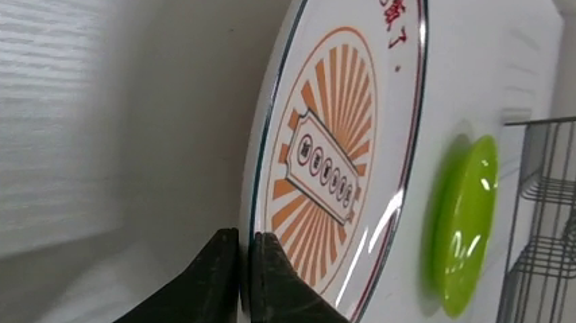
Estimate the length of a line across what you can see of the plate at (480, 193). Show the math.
Real size ≈ 14.0 cm
Edge pixels: (447, 313), (480, 137)
Size in the image = sqrt((480 - 447)^2 + (313 - 137)^2) = 179 px
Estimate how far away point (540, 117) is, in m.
0.79
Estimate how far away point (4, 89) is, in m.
0.11
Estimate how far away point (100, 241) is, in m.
0.13
